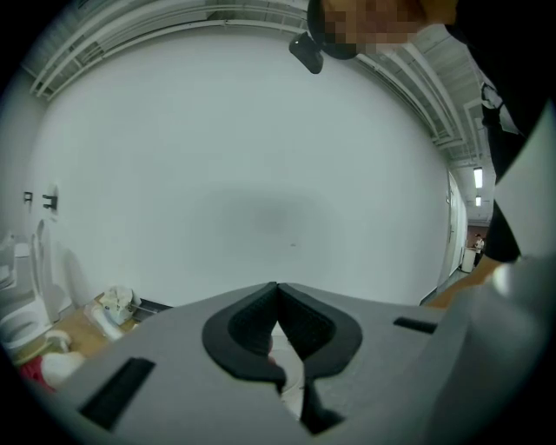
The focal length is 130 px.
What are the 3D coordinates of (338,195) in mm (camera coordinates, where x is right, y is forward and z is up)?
(295, 602, 125)

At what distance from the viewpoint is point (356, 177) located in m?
0.621

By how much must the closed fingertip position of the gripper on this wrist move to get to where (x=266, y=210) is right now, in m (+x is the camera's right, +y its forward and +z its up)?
(-0.056, 0.425, 0.097)

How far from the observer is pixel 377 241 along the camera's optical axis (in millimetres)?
687

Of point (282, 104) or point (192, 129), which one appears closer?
point (192, 129)

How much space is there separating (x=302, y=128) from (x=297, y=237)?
51.7 centimetres

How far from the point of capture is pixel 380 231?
2.260 ft

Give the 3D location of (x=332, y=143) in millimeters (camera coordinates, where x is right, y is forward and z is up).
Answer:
(274, 578, 392)

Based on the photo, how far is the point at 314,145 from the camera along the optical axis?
55.8 centimetres

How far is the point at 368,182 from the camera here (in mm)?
643

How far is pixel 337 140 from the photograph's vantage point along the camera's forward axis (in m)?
0.583

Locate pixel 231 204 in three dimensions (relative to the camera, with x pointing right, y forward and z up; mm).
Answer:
(-186, 505, 67)

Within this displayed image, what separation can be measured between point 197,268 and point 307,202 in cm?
56.1

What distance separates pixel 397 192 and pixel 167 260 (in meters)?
1.387

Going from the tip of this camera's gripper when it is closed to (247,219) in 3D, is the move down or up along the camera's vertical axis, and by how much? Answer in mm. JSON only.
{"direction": "up", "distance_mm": 61}

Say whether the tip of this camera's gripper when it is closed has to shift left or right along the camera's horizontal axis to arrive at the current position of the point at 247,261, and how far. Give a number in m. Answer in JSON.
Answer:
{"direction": "left", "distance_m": 0.138}

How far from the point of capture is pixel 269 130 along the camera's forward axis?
51.2 centimetres

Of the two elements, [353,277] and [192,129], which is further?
[353,277]

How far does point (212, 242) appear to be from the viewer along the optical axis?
19.67 inches

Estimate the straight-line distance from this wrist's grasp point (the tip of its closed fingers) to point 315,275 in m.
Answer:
0.566

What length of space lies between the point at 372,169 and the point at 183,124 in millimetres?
1005

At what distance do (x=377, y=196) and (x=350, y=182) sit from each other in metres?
0.229

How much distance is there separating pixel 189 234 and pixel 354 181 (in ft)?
2.683

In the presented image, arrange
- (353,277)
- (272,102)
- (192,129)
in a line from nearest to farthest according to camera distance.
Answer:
(192,129)
(272,102)
(353,277)

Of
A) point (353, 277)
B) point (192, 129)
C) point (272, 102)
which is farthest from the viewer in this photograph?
point (353, 277)

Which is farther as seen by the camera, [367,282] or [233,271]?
[367,282]

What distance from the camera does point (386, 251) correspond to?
0.717 meters
